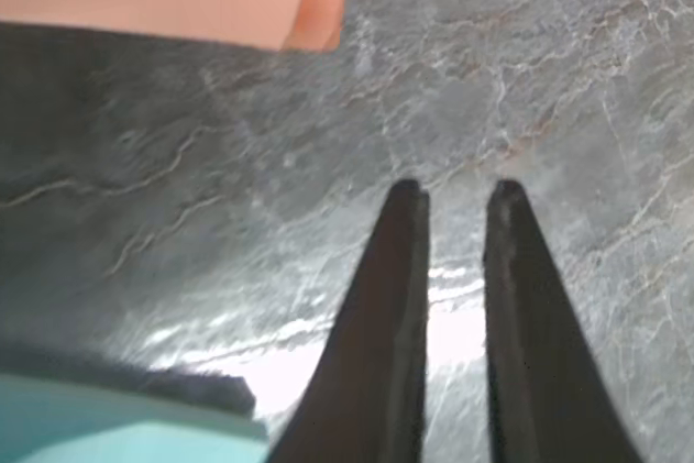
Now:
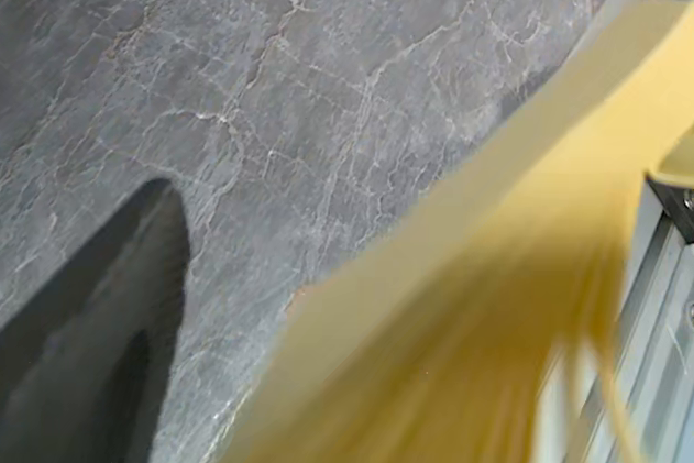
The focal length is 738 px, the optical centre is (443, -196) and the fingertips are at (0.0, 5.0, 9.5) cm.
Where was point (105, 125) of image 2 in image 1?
[674, 279]
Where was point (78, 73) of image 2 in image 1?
[673, 190]
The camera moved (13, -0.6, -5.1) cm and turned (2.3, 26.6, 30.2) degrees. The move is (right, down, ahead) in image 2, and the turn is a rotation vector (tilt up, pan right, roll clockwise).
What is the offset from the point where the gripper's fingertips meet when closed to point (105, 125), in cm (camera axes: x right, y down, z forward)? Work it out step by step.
Match in image 1: (674, 279)
Lens distortion: small
Corrected for the turn = (674, 279) rotated by (-2.3, -26.6, -30.2) degrees = (538, 187)
Parallax in x = 538 - 105 = 433 px
Pixels from centre = 538 - 443 = 95 px
Depth = (focal length * move right - pixels from centre * move ahead) / parallax = (738 * 13 - 95 * (-5.1)) / 433 = (9594 - (-484.5)) / 433 = 10078.5 / 433 = 23.3 cm
Right of the camera ≈ -10.7 cm
Down from the camera ≈ 9.5 cm
Offset = (right, down, depth) - fingertips = (-10.7, 9.5, 23.3) - (0.0, 5.0, 9.5) = (-10.7, 4.5, 13.8) cm
Between the fingers? no
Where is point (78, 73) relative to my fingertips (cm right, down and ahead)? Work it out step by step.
Match in image 1: (673, 190)
Lens distortion: small
Corrected for the turn = (673, 190) rotated by (-2.3, -26.6, -30.2) degrees = (498, 119)
Parallax in x = 498 - 78 = 420 px
Pixels from centre = 498 - 443 = 55 px
Depth = (focal length * move right - pixels from centre * move ahead) / parallax = (738 * 13 - 55 * (-5.1)) / 420 = (9594 - (-280.5)) / 420 = 9874.5 / 420 = 23.5 cm
Right of the camera ≈ -11.7 cm
Down from the camera ≈ 8.0 cm
Offset = (right, down, depth) - fingertips = (-11.7, 8.0, 23.5) - (0.0, 5.0, 9.5) = (-11.7, 3.0, 14.0) cm
Between the fingers? no
